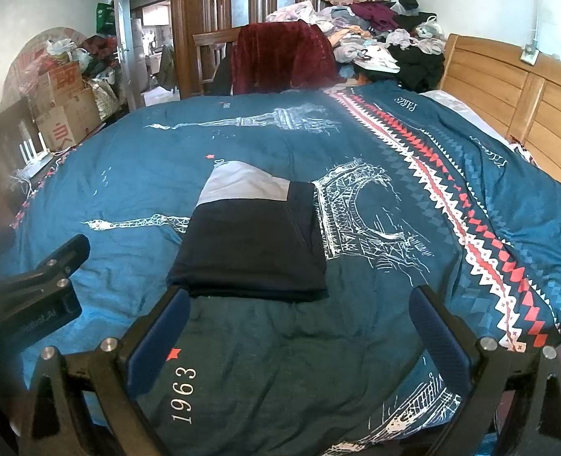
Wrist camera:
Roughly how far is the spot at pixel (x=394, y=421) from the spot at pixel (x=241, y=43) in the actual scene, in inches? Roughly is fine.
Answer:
73 in.
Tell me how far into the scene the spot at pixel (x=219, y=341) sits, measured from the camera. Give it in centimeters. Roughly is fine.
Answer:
34 cm.
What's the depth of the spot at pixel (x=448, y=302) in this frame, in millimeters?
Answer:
327 mm.
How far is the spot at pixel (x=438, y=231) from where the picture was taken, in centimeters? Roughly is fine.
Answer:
46 cm.
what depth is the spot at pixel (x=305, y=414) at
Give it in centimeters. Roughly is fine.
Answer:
26 cm.
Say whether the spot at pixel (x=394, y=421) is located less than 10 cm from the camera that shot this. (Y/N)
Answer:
N.
